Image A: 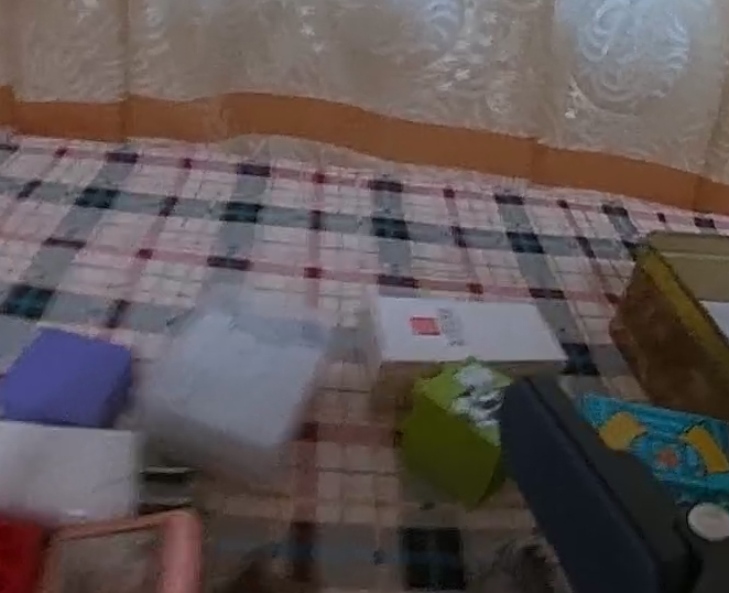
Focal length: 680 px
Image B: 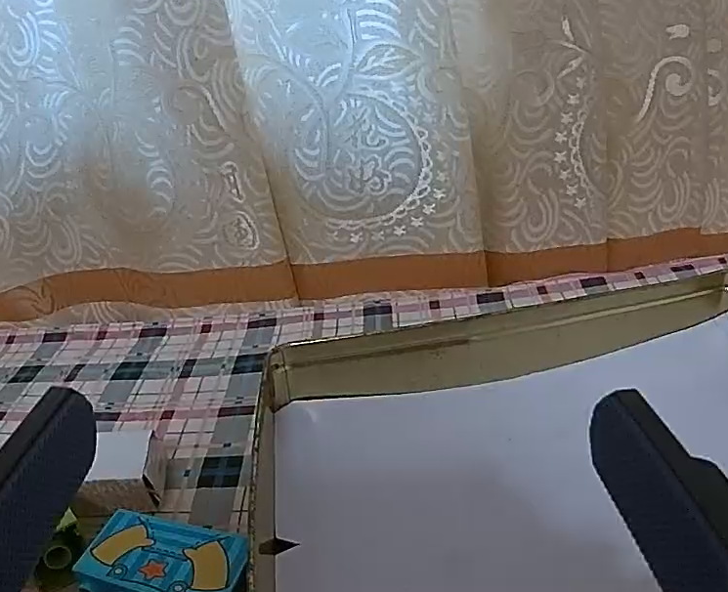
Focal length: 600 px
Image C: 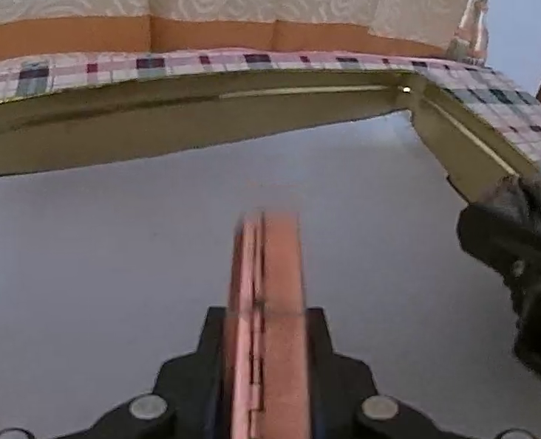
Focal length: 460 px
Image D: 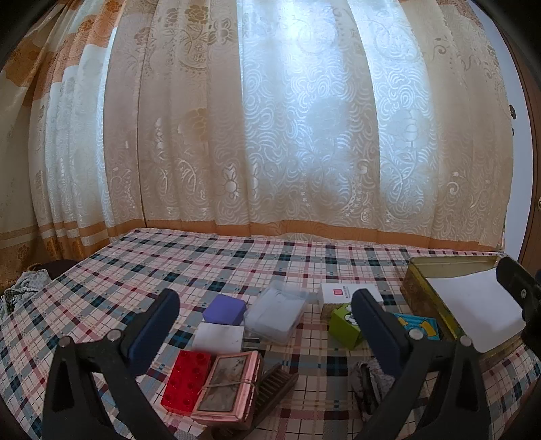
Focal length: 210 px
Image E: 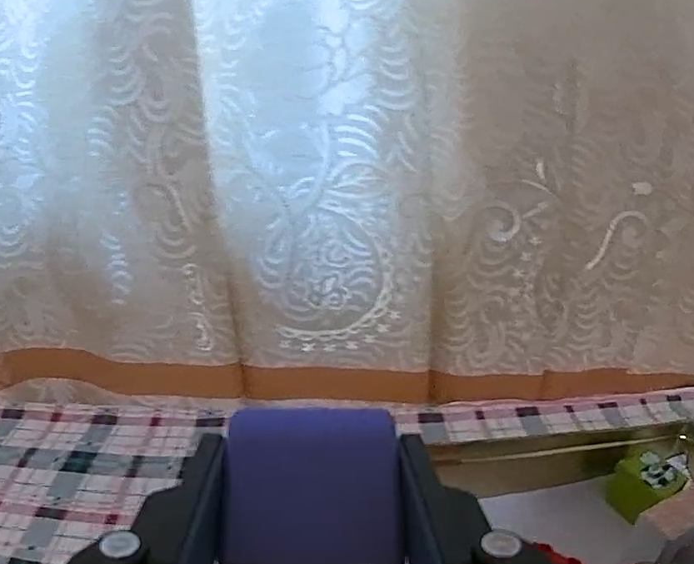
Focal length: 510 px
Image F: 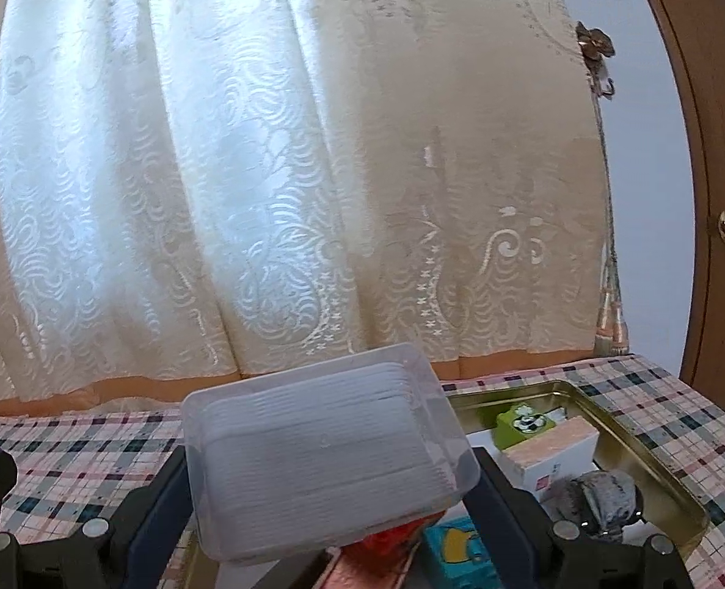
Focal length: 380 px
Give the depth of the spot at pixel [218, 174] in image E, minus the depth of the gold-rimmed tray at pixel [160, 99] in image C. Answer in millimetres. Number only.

131

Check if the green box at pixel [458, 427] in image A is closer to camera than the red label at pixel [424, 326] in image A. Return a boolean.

True

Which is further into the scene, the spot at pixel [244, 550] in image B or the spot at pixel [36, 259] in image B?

spot at pixel [36, 259] in image B

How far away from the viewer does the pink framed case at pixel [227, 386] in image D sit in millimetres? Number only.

121

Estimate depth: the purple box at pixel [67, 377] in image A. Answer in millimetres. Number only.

209

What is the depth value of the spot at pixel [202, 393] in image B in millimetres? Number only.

363

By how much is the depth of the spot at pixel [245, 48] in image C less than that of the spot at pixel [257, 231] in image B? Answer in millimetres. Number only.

91

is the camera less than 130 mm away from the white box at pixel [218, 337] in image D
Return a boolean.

False

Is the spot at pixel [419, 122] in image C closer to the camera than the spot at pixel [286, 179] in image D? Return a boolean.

True

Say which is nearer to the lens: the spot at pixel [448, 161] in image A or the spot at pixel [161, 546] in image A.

spot at pixel [161, 546] in image A

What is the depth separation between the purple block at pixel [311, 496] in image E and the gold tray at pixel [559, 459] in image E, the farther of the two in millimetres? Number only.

185

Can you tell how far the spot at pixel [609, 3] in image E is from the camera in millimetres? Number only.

302

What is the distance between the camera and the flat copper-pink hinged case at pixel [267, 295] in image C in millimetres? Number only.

102

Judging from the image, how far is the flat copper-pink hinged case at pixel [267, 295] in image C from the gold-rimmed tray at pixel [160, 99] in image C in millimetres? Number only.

139

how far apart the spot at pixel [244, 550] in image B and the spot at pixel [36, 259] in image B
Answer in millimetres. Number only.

363

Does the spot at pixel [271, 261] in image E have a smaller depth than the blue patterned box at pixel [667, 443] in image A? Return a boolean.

False

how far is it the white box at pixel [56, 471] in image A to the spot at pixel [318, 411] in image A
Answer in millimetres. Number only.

104

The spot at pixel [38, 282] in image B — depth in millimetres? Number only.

461

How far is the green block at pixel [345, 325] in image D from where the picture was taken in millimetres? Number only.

182

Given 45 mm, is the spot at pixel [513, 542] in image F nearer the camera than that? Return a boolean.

False

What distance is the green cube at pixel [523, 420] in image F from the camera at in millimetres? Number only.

261

